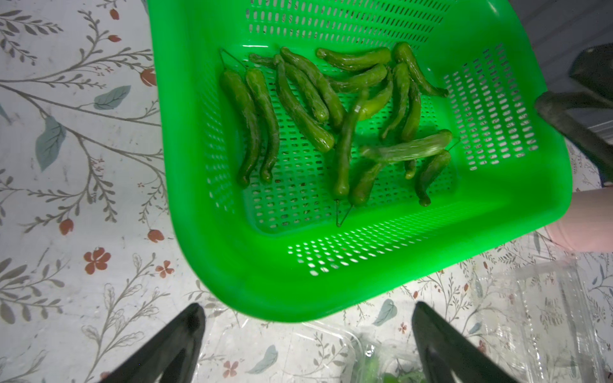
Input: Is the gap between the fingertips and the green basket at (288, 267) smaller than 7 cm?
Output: yes
